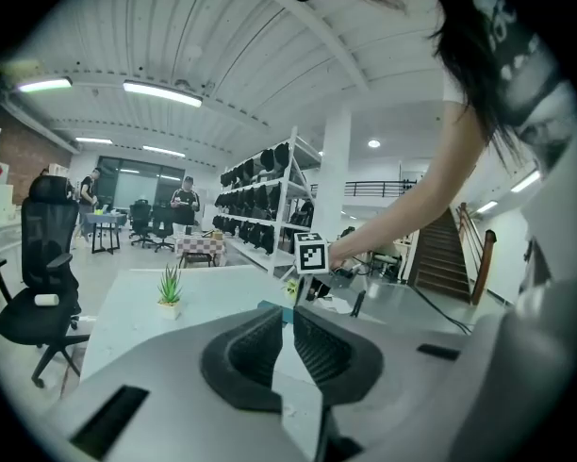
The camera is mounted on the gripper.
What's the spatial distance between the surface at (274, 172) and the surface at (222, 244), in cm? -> 124 cm
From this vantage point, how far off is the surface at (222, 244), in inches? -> 77 in
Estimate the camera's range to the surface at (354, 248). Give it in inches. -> 12 in
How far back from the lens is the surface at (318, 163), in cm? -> 171 cm
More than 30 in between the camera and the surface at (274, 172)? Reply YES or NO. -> YES
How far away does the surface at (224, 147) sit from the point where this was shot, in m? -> 3.50 m
